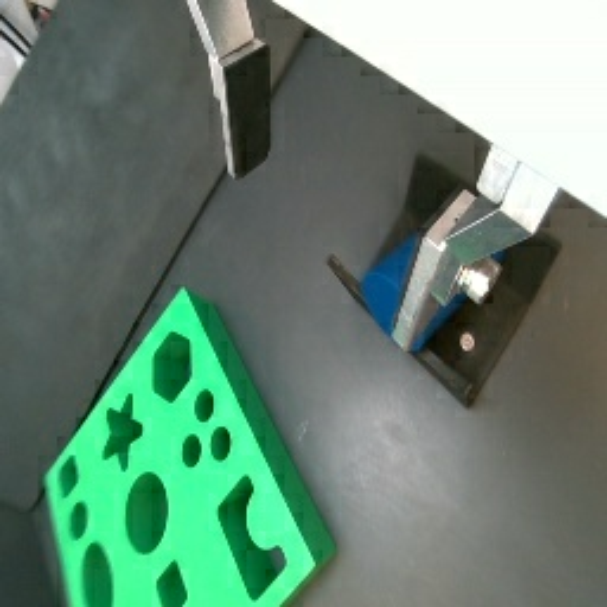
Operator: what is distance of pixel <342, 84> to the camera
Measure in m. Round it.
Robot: 0.40 m
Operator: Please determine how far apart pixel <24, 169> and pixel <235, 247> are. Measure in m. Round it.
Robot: 0.23 m
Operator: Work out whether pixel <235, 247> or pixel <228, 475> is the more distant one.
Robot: pixel <235, 247>
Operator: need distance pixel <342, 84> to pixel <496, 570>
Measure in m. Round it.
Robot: 0.37 m
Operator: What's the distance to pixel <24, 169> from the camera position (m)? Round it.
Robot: 0.40 m
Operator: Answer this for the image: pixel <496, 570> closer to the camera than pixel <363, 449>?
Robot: yes
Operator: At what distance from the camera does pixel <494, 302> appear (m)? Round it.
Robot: 0.29 m
